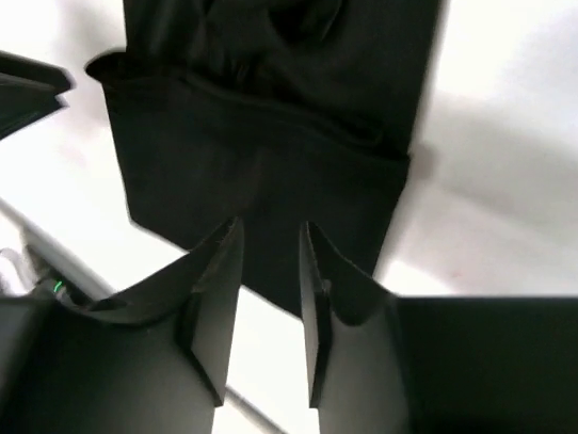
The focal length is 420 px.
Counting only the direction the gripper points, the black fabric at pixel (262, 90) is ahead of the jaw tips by 0.123 m.
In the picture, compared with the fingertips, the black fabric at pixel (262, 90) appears higher.
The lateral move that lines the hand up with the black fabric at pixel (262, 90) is 0.010 m to the left.
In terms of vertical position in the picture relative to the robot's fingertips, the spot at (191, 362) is further down.
